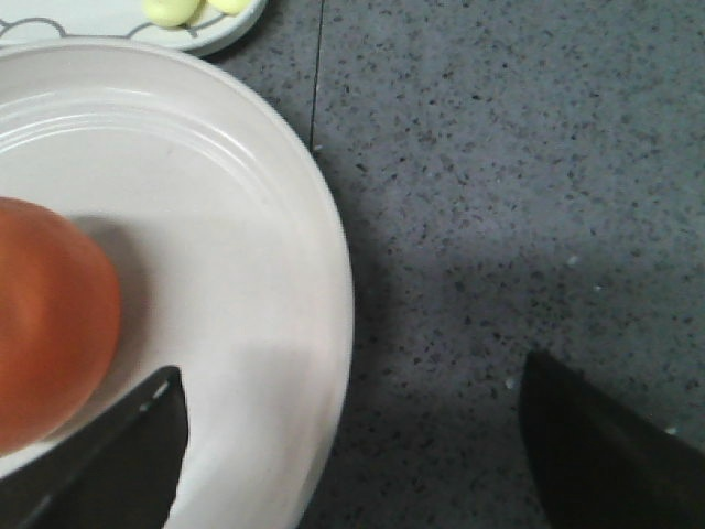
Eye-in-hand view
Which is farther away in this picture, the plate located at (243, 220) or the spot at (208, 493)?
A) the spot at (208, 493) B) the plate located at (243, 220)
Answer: B)
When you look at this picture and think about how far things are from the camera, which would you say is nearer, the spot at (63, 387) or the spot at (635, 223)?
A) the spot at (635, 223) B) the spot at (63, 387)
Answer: B)
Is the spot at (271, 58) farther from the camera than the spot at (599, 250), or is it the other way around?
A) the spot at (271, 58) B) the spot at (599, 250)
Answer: A)
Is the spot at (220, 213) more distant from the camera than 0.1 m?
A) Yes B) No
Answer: A)
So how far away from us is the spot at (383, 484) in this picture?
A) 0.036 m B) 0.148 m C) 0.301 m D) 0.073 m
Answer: B)
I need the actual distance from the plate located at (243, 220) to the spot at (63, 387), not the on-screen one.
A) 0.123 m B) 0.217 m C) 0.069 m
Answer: C)
